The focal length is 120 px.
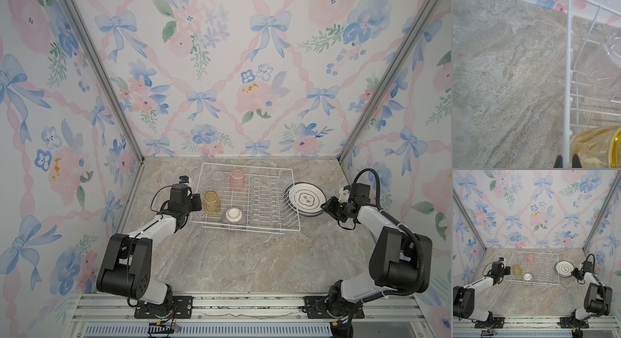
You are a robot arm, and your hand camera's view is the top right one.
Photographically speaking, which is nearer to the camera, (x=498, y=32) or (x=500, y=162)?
(x=500, y=162)

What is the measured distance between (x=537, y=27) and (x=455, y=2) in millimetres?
164

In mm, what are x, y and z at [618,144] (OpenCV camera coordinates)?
(64, 45, 77)

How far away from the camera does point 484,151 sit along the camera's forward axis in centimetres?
17.7

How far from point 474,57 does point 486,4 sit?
14.1 centimetres

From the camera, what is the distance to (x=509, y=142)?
182mm

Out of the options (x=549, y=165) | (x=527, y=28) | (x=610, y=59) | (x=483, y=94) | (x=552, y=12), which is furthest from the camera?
(x=552, y=12)

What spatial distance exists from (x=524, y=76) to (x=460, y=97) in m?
0.099

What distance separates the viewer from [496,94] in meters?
0.216

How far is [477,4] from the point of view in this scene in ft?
1.014

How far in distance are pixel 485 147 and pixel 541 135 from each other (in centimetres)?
7.8

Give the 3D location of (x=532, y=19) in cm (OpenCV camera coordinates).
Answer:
(-0.7, -14.5, 30.9)

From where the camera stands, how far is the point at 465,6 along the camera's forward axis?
0.986ft

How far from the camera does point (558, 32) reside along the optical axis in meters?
0.301

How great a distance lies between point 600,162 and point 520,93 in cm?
16.4

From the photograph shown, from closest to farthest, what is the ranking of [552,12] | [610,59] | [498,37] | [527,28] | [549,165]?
[610,59] → [549,165] → [498,37] → [527,28] → [552,12]

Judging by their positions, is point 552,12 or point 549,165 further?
point 552,12

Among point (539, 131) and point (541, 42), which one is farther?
point (541, 42)

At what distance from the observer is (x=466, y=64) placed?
0.237m

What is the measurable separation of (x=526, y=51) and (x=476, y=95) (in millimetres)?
118

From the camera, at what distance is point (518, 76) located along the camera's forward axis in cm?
23.3

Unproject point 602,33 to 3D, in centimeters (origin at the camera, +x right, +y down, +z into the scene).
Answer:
(19.4, -14.0, 32.1)

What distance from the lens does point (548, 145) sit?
7.10 inches
